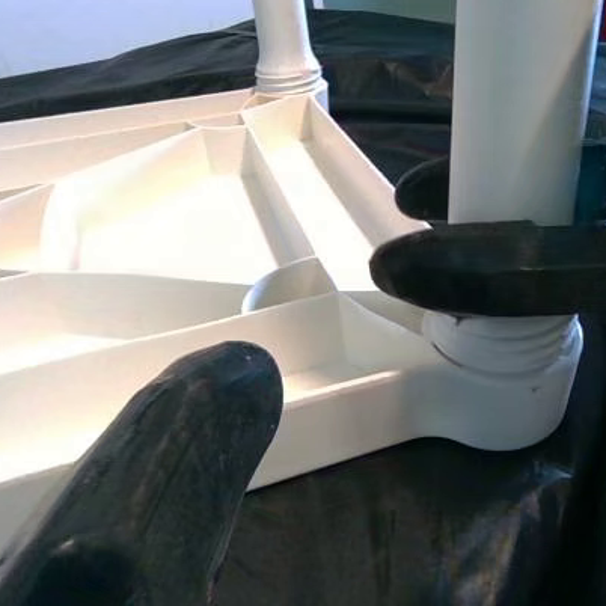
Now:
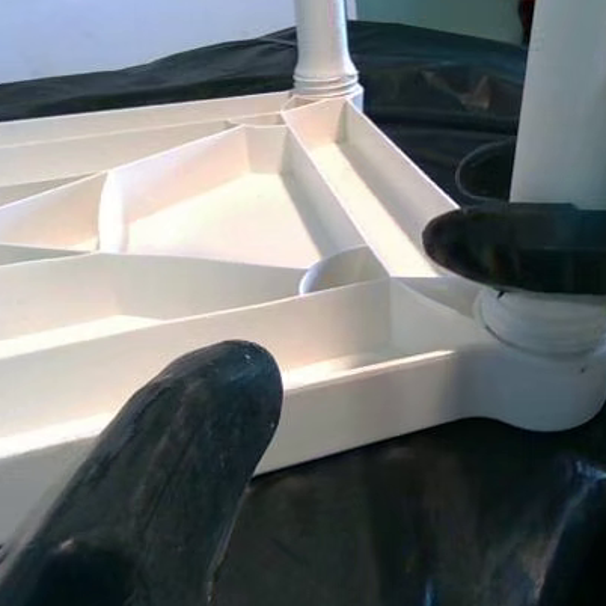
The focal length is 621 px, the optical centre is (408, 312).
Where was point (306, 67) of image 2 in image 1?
[267, 63]
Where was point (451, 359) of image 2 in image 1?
[400, 380]
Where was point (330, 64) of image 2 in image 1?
[292, 59]
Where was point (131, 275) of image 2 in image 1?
[76, 295]
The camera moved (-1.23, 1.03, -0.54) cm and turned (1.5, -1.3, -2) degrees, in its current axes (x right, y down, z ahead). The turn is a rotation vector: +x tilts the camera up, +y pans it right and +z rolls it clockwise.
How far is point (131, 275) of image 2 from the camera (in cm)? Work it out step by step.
Match in image 1: (76, 295)
Lens distortion: small
Without the rotation = (76, 295) rotated by (-1.5, 1.3, 2) degrees = (95, 300)
Parallax in x = 95 - 131 = -36 px
Pixels from centre = 95 - 408 = -313 px
Depth = (focal length * move right - pixels from centre * move ahead) / parallax = (621 * (-1.23) - (-313) * (-0.54)) / (-36) = (-763.83 - 169.02) / (-36) = -932.85 / (-36) = 25.9 cm
